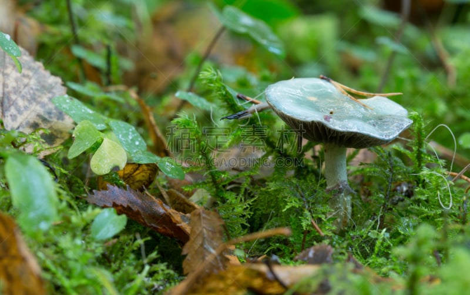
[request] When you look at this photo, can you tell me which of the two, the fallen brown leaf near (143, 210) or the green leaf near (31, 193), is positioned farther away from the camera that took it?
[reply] fallen brown leaf
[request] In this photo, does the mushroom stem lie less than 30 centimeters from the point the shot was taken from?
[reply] Yes
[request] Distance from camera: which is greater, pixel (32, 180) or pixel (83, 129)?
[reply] pixel (83, 129)
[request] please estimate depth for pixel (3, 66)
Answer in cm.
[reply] 20.5
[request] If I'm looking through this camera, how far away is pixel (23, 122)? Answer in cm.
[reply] 19.8
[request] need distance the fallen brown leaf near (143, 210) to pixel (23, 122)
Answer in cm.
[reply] 6.1
